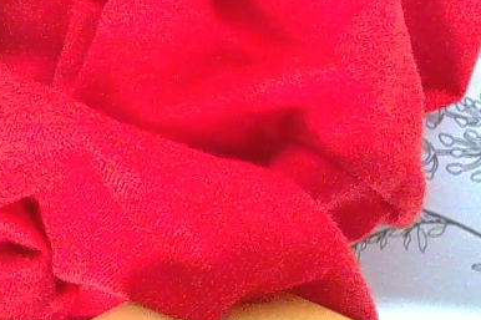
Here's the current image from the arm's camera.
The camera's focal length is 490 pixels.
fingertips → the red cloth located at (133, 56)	6.1 centimeters
